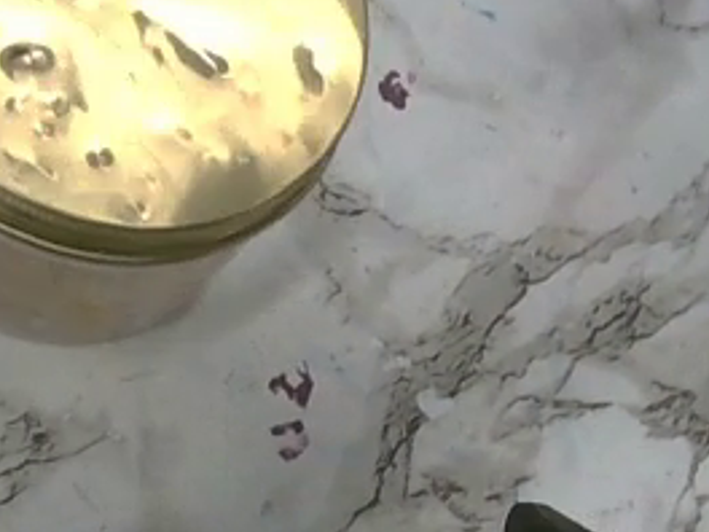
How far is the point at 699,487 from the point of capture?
0.27 m

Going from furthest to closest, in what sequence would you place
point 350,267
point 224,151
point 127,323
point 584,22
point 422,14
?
1. point 584,22
2. point 422,14
3. point 350,267
4. point 127,323
5. point 224,151

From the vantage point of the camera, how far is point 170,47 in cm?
16.6

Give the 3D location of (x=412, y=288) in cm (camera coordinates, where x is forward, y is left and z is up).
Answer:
(25.0, -1.3, -0.6)

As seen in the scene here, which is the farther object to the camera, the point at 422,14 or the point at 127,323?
the point at 422,14

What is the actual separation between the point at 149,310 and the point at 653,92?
16.1 centimetres

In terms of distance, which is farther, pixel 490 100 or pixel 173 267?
pixel 490 100

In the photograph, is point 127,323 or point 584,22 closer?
point 127,323

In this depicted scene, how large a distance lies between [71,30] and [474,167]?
5.11 inches

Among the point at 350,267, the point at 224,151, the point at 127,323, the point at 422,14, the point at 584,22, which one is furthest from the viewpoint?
the point at 584,22

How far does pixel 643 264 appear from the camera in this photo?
0.919 ft

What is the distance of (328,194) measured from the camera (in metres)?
0.25

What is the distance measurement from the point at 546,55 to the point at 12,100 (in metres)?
0.17

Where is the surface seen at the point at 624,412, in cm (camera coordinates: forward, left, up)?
(26.4, -6.6, -3.6)

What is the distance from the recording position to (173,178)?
15.9 centimetres

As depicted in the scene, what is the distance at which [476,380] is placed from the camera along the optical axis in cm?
25.0

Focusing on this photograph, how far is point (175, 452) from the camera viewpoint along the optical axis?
0.703 ft

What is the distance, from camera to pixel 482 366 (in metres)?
0.25

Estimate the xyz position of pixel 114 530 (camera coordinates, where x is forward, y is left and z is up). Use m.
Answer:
(0.204, 0.048, -0.053)

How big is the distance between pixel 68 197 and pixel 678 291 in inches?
7.12

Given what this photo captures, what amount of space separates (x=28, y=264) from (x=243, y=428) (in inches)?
2.77

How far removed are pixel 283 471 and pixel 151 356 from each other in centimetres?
3.7

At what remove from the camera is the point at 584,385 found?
0.857ft
